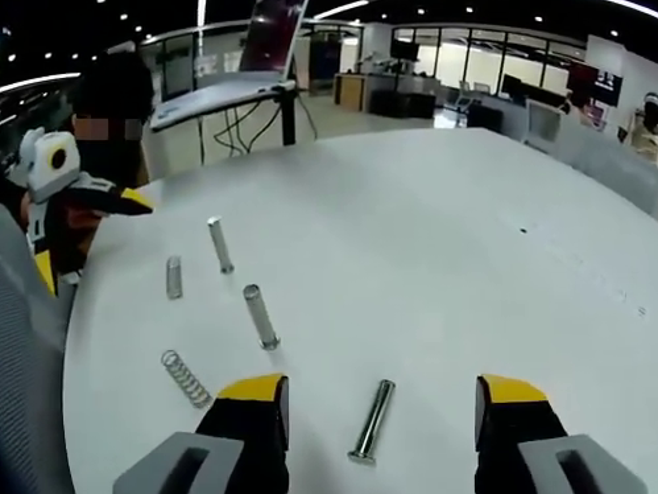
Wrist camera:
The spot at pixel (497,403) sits 6.8 cm from the camera.
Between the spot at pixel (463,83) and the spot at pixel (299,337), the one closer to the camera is the spot at pixel (299,337).
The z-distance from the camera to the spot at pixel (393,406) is 16.1 cm.
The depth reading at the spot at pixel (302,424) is 15.4 cm.
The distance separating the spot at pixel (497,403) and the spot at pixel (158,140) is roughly 339.7 cm.
